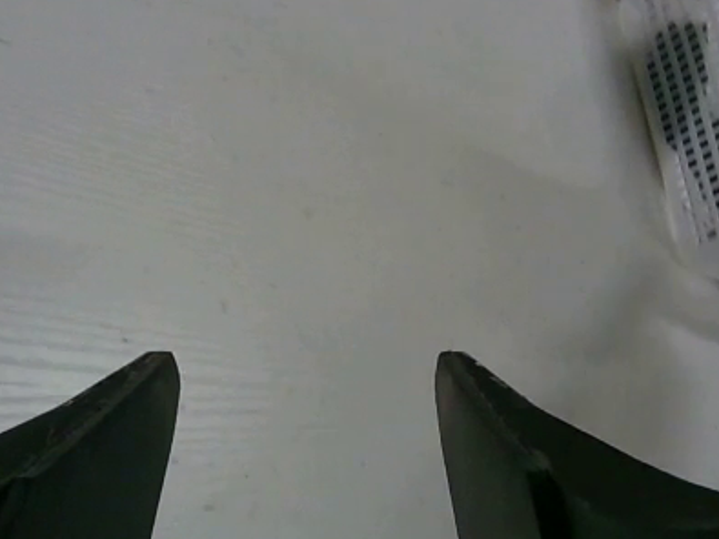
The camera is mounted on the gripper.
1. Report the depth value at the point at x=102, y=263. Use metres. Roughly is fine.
0.24 metres
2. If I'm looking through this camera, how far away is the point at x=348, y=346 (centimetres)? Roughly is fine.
31 centimetres
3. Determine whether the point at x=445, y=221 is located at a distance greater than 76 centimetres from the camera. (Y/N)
N
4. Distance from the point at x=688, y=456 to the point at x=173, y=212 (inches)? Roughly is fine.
16 inches
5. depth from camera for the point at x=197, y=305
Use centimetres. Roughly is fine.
26 centimetres
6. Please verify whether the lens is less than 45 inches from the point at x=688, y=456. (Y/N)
Y
